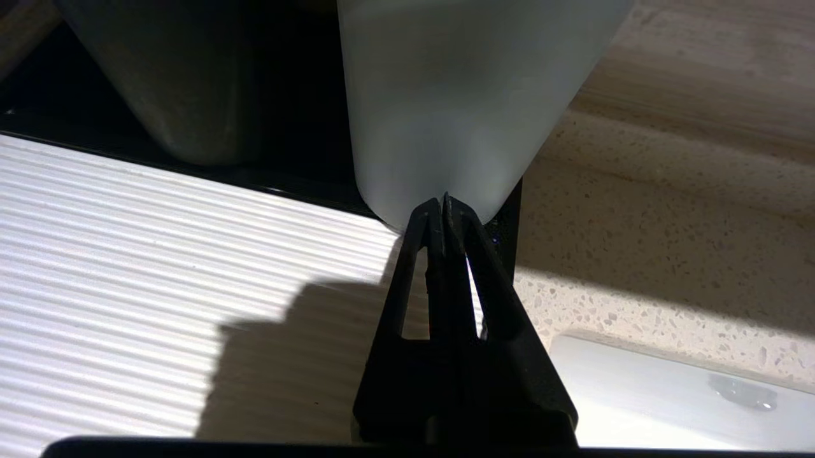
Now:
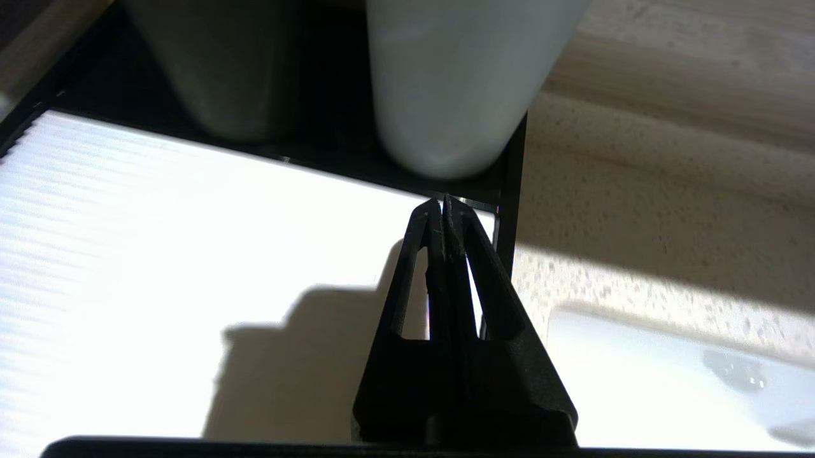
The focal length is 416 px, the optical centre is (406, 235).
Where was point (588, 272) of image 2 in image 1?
[592, 297]
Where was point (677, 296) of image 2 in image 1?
[688, 322]
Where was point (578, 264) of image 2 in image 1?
[581, 289]
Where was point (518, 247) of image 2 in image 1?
[518, 270]
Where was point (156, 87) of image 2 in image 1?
[117, 105]
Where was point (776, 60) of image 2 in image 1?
[795, 70]
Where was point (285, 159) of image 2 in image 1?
[260, 188]
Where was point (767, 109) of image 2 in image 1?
[783, 121]
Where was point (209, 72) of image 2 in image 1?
[167, 94]
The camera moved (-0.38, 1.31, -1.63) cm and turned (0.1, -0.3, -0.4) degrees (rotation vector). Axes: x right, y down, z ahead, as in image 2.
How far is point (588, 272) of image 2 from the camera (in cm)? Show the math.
Match in image 1: (592, 297)
Lens distortion: small
Corrected for the turn = (592, 297) rotated by (-0.1, 0.3, 0.4) degrees = (594, 299)
Shift in y = 299 - 272 = 27 px
Pixels from centre = 299 - 235 = 64 px
Depth = (focal length * move down - pixels from centre * move ahead) / shift = (416 * 1.31 - 64 * (-1.63)) / 27 = (544.96 - (-104.32)) / 27 = 649.28 / 27 = 24.0 cm
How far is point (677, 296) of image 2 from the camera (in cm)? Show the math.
Match in image 1: (688, 322)
Lens distortion: small
Corrected for the turn = (688, 322) rotated by (-0.1, 0.3, 0.4) degrees = (691, 325)
Shift in y = 325 - 296 = 29 px
Pixels from centre = 325 - 235 = 90 px
Depth = (focal length * move down - pixels from centre * move ahead) / shift = (416 * 1.31 - 90 * (-1.63)) / 29 = (544.96 - (-146.7)) / 29 = 691.66 / 29 = 23.9 cm
